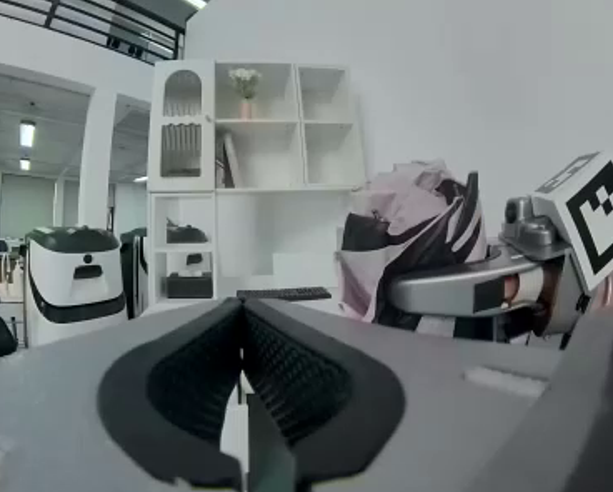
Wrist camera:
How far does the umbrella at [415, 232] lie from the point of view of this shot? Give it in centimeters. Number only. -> 19
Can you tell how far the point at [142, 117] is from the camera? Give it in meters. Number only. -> 2.59
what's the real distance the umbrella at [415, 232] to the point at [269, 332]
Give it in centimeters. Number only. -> 14
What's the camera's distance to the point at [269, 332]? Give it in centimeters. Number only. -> 10
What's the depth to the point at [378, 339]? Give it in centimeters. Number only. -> 9
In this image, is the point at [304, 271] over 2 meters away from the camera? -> No
